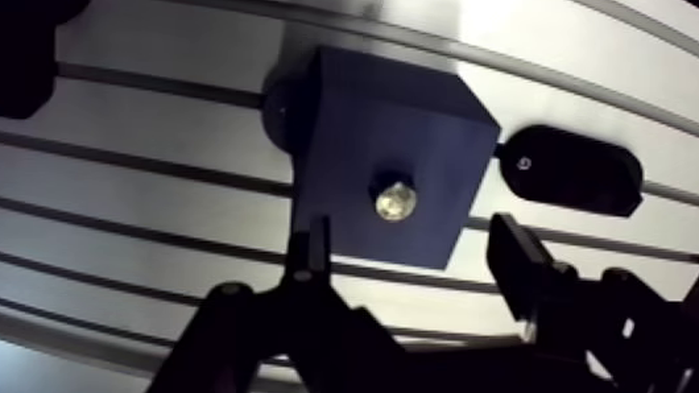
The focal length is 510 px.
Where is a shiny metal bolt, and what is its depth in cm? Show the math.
Pixel: (398, 198)
Edges: (382, 216), (411, 188)
Size in the image = √((411 - 382)² + (216 - 188)²) = 40 px
Real size ≈ 1.6 cm
Distance from the camera = focal length × real size / size in the image = 510 × 1.6 / 40 = 20.4 cm
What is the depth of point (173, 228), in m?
0.30
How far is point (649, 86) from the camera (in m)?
0.26
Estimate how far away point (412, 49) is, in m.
0.25
